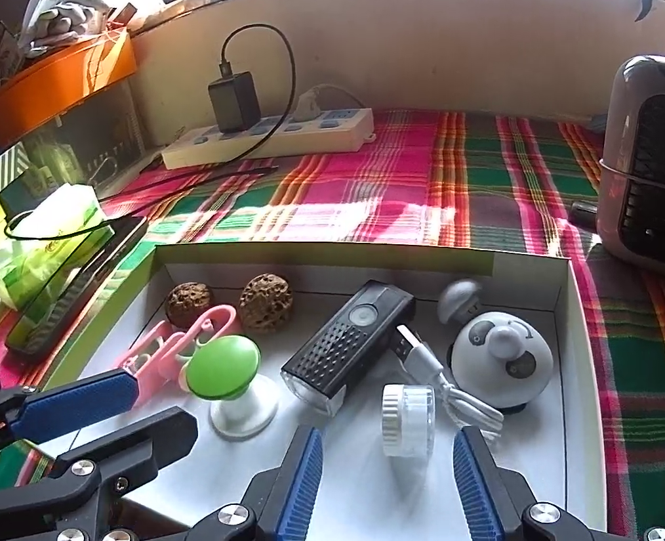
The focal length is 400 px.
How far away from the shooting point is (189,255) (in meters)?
0.239

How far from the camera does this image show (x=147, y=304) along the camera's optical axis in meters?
0.237

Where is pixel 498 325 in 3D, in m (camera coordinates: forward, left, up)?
(0.156, -0.068, -0.022)

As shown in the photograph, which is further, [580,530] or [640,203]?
[640,203]

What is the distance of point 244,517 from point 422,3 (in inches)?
19.77

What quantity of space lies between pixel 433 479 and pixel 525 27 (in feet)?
1.542

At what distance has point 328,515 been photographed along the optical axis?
0.423 feet

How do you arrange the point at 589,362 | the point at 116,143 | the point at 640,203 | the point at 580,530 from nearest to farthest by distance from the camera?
1. the point at 580,530
2. the point at 589,362
3. the point at 640,203
4. the point at 116,143

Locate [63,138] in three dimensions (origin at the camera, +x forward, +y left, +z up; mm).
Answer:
(431, 359, 189)

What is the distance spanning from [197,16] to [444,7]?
1.061 ft

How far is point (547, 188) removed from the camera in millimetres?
291

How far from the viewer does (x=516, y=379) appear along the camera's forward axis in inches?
5.59

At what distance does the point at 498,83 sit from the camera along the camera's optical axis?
422mm

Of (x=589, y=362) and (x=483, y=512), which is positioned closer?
(x=483, y=512)

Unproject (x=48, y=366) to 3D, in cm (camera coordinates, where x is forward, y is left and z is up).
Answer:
(23.3, 20.7, -5.7)

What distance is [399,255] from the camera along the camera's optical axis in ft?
0.637

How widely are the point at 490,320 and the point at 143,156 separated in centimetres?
58.5

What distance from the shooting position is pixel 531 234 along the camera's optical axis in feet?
0.796

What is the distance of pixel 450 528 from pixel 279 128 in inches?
15.93

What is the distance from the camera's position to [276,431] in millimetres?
163

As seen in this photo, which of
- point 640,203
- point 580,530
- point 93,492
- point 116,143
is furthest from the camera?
point 116,143

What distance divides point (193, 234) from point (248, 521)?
0.909 ft
